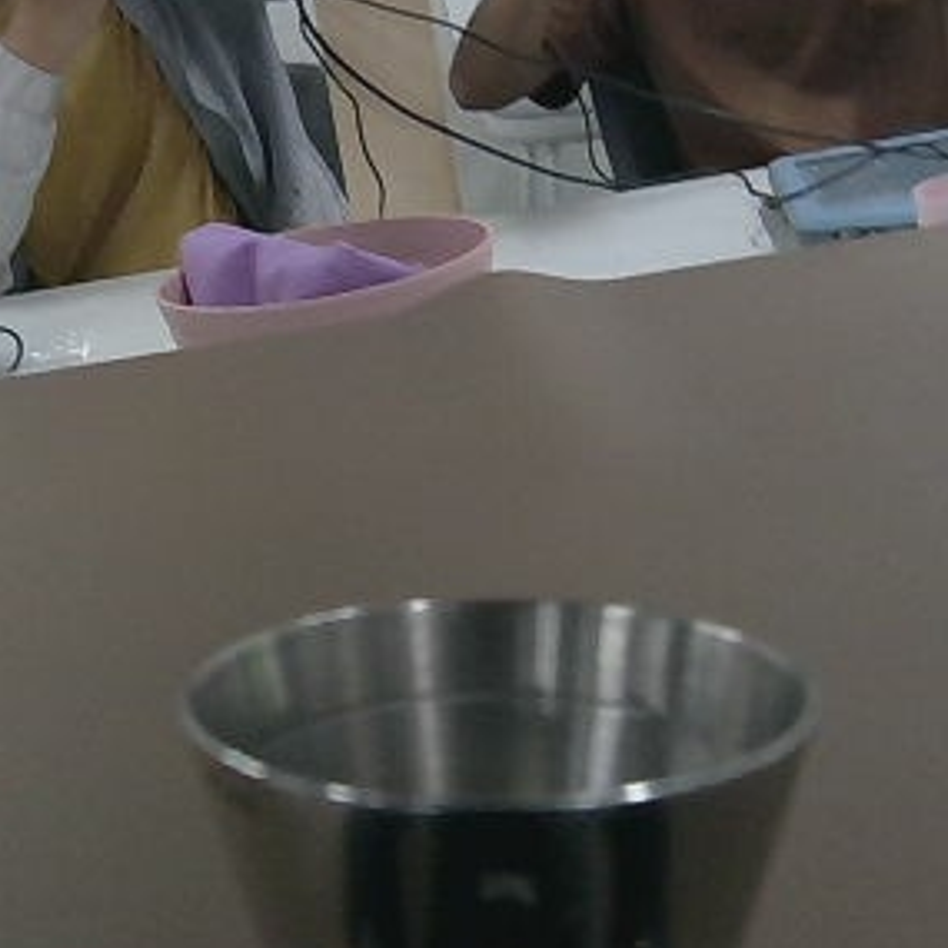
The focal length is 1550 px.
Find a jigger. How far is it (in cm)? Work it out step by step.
Position in the image: (497, 813)
Edge pixels: (247, 901), (753, 901)
Span in pixels = 753 − 247 = 506 px
Real span ≈ 4.6 cm
Depth = focal length × real span / span in pixels = 1550 × 4.6 / 506 = 14.1 cm
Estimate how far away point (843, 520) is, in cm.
42.5
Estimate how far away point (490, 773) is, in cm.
15.3
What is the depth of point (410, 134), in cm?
127.1
